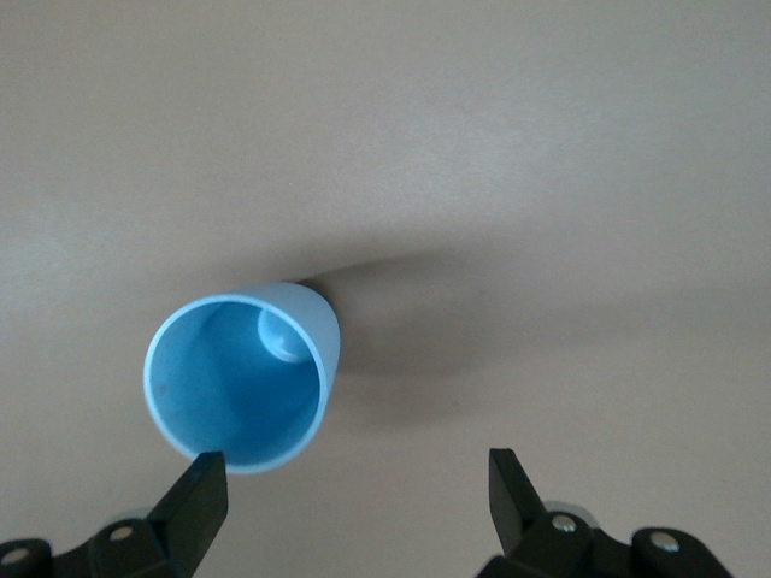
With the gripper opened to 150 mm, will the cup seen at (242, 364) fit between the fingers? yes
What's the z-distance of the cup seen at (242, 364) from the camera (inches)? 11.0
